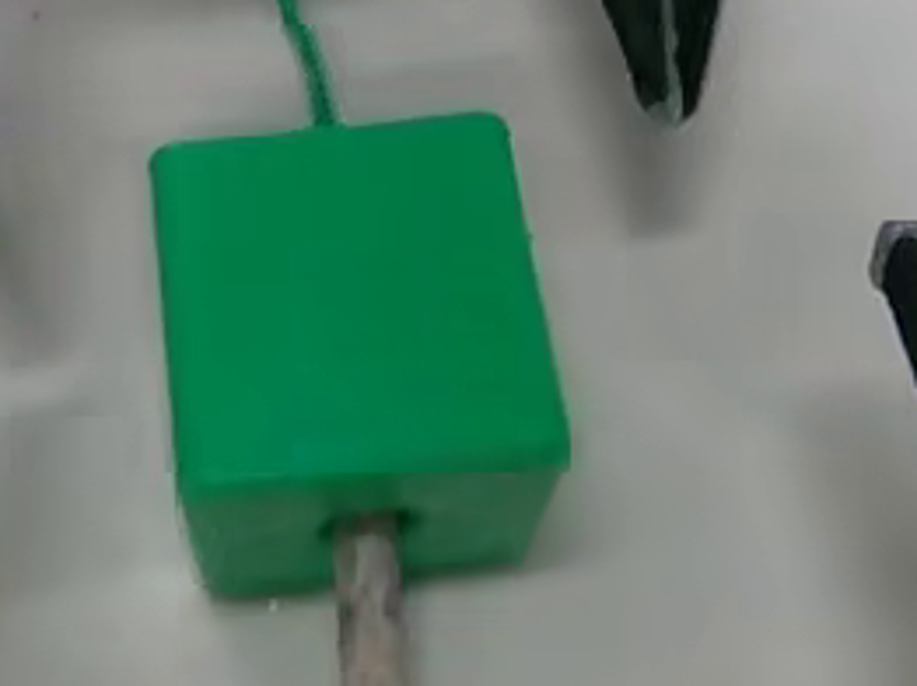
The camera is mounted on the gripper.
### Check whether the dark green block near [355, 323] measures more than 50 mm from side to side.
Options: Yes | No
No

